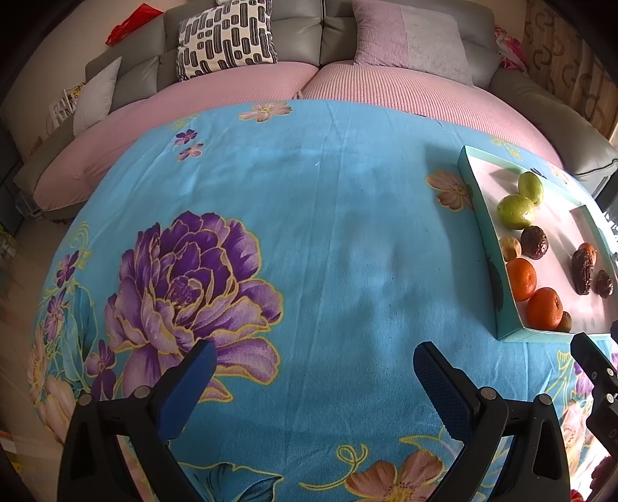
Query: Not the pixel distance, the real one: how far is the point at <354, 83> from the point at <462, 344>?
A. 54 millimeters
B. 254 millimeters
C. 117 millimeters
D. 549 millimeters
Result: D.
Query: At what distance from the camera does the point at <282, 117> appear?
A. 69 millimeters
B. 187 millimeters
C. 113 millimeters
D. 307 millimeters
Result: D.
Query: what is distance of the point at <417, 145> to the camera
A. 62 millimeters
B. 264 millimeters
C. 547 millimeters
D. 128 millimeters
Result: B.
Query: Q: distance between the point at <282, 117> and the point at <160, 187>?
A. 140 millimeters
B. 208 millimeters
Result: B.
